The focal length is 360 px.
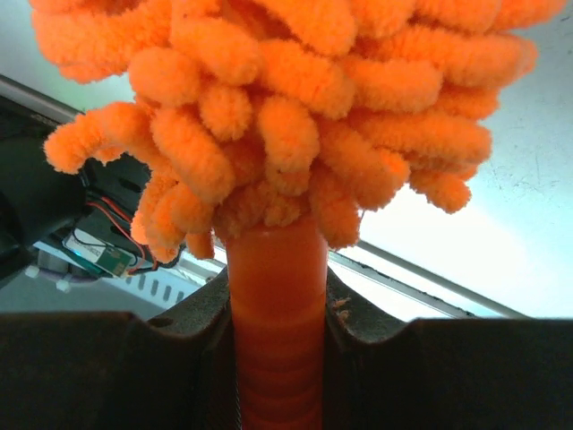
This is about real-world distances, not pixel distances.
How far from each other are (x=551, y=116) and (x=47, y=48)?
21.4cm

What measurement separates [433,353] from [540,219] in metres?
0.217

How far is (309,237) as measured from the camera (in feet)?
0.249

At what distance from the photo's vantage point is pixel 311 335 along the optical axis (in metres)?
0.085

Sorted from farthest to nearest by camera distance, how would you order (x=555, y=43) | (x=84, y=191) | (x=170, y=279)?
(x=170, y=279) → (x=84, y=191) → (x=555, y=43)

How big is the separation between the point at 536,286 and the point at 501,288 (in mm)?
20

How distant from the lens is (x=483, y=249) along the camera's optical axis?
219 mm

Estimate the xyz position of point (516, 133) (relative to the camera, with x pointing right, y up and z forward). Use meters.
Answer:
(0.122, 0.045, 0.186)

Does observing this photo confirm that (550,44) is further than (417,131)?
Yes

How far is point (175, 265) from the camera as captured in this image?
26.9cm

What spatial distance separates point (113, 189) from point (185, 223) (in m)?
0.202

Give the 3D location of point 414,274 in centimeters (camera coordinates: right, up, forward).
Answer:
(8.6, -3.7, 23.6)

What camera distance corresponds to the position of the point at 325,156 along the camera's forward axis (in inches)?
2.50

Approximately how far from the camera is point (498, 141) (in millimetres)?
189

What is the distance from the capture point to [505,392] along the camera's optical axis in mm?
32

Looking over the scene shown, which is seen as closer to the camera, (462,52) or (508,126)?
(462,52)

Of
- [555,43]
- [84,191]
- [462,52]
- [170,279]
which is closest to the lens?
[462,52]

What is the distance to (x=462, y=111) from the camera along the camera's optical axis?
65mm

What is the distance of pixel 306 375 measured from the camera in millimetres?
89

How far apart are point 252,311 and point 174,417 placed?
3.5 cm

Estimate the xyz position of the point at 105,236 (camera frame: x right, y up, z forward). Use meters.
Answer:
(-0.132, -0.013, 0.259)

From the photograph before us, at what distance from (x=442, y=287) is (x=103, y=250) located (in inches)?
9.46

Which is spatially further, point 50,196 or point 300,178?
point 50,196
